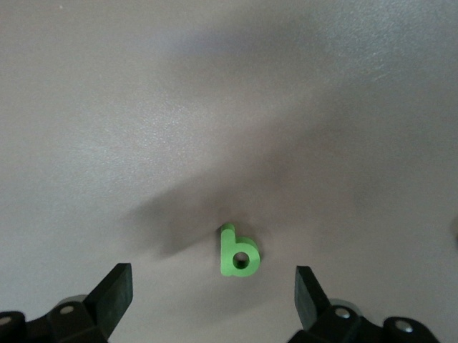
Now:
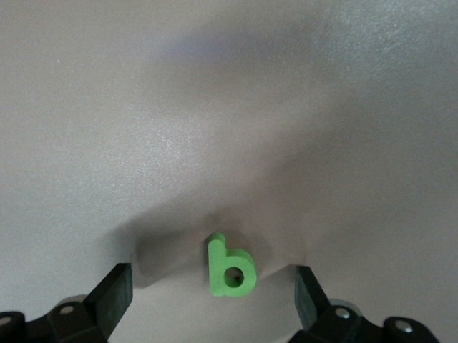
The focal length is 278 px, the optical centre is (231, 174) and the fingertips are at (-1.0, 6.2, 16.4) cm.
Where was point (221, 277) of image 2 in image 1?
[231, 260]
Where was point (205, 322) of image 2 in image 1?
[214, 298]
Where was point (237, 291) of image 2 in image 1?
[244, 272]
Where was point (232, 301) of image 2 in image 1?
[238, 280]
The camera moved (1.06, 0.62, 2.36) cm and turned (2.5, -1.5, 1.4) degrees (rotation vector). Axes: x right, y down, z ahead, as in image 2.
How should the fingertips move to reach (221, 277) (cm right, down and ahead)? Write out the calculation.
In image 1: (231, 260)
Lens distortion: small
Without the rotation = (231, 260) rotated by (-2.5, 1.5, -1.4) degrees = (241, 273)
Parallax in x = 241 - 221 = 20 px
Pixels from centre = 241 - 231 = 10 px
Depth = (focal length · move right - pixels from centre · move ahead) / parallax = (278 · 1.06 - 10 · 2.36) / 20 = (294.68 - 23.6) / 20 = 271.08 / 20 = 13.6 cm
Right of the camera = (x - centre x) · depth / focal length = (221 - 231) · 13.6 / 278 = -0.5 cm
Down from the camera = (y - centre y) · depth / focal length = (277 - 174) · 13.6 / 278 = 5.0 cm
Offset = (right, down, depth) - fingertips = (-0.5, 5.0, 13.6) - (-1.0, 6.2, 16.4) = (0.5, -1.2, -2.8) cm
Between the fingers? maybe
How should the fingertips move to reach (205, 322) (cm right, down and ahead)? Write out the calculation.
In image 1: (214, 298)
Lens distortion: small
Without the rotation = (214, 298) rotated by (-2.5, 1.5, -1.4) degrees = (224, 313)
Parallax in x = 224 - 205 = 19 px
Pixels from centre = 224 - 231 = -7 px
Depth = (focal length · move right - pixels from centre · move ahead) / parallax = (278 · 1.06 - (-7) · 2.36) / 19 = (294.68 - (-16.52)) / 19 = 311.2 / 19 = 16.4 cm
Right of the camera = (x - centre x) · depth / focal length = (205 - 231) · 16.4 / 278 = -1.5 cm
Down from the camera = (y - centre y) · depth / focal length = (322 - 174) · 16.4 / 278 = 8.7 cm
Offset = (right, down, depth) - fingertips = (-1.5, 8.7, 16.4) - (-1.0, 6.2, 16.4) = (-0.5, 2.5, 0.0) cm
Between the fingers? no
